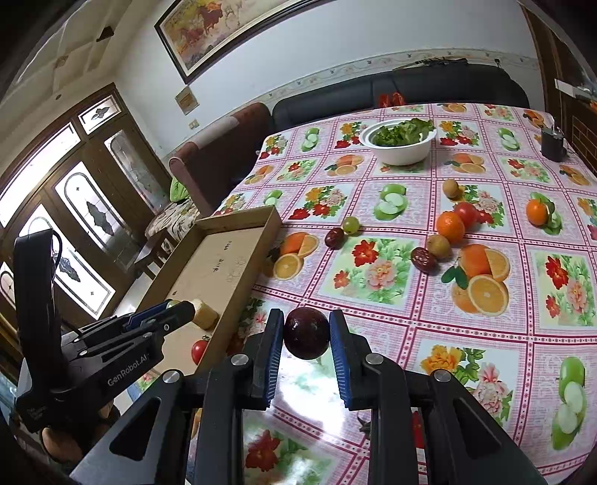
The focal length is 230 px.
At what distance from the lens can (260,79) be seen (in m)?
1.52

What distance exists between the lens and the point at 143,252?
5.272 ft

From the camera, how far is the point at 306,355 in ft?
0.38

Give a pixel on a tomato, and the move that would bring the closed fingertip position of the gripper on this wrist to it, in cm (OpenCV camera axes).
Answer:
[465, 213], offset (18.4, -8.6, 8.6)

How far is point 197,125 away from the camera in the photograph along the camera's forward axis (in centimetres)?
212.5

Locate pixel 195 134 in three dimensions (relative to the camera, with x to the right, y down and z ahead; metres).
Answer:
(-1.313, -1.473, 2.244)

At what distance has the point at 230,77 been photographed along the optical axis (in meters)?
1.56

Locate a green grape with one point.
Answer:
(350, 225)

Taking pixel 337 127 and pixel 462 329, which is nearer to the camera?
pixel 462 329

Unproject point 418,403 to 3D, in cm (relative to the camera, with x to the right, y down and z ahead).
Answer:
(4.0, 5.1, 6.2)

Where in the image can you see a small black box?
(552, 144)

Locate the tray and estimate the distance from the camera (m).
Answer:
(238, 220), 0.406 m

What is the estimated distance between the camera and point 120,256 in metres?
2.35

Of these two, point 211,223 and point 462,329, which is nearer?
point 462,329

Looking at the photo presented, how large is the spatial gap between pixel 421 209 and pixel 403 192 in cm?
4.9

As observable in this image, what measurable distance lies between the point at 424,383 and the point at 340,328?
0.05 meters

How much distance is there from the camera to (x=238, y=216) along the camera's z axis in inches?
15.74

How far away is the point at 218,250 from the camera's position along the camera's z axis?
39.7 centimetres

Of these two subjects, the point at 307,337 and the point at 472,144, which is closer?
the point at 307,337

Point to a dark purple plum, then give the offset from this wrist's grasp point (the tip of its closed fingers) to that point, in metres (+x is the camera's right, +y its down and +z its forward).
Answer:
(306, 333), offset (0.000, 0.003, -0.015)

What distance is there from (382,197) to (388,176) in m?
0.06

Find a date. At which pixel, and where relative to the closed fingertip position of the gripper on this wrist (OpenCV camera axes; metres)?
(334,237), offset (0.037, -0.062, 0.164)

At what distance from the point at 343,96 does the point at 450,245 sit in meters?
1.47
